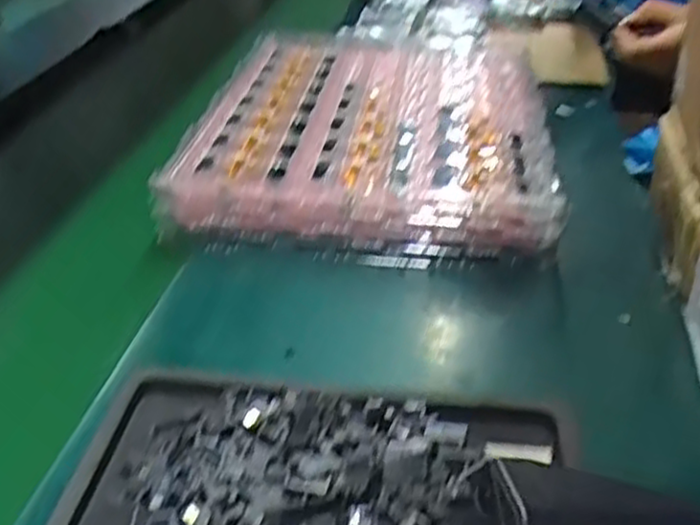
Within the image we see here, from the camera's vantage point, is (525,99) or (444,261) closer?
(444,261)

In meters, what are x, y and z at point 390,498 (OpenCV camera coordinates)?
(0.019, 0.112, 0.357)

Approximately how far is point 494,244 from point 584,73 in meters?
0.643

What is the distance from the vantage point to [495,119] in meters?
0.688

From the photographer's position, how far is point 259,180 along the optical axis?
0.555 meters

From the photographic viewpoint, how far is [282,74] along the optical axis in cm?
74.4

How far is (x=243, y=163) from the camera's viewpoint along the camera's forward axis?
58.9 centimetres

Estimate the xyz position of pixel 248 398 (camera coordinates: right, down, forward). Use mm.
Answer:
(-56, 74, 411)

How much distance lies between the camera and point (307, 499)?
34.3 centimetres

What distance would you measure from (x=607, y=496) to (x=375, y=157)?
1.316ft

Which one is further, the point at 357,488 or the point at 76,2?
the point at 76,2

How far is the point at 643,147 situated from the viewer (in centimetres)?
130.6

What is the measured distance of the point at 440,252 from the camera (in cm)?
55.5

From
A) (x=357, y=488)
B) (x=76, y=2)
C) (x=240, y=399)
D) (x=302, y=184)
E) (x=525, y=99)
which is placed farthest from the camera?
(x=76, y=2)

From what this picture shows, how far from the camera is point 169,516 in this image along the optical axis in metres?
0.332

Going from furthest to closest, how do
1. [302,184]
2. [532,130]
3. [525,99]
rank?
[525,99] > [532,130] > [302,184]

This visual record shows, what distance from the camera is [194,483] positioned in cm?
35.6

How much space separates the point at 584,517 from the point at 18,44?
1484 millimetres

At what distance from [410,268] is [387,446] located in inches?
7.54

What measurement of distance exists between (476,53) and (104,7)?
3.051 ft

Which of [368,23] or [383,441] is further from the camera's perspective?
[368,23]

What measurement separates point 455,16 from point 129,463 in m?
0.780

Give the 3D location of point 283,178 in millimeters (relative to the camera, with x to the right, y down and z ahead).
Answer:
(-49, -62, 556)
